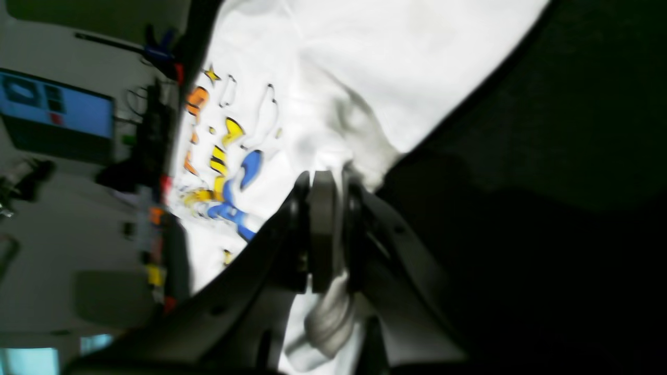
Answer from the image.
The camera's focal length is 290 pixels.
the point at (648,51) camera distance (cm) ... 6.3
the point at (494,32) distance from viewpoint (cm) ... 8.6
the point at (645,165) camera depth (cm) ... 6.3
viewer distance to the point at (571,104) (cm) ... 7.4
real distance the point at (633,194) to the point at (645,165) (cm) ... 0.7
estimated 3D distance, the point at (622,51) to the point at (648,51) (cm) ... 0.5
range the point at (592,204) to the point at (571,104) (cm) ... 2.6
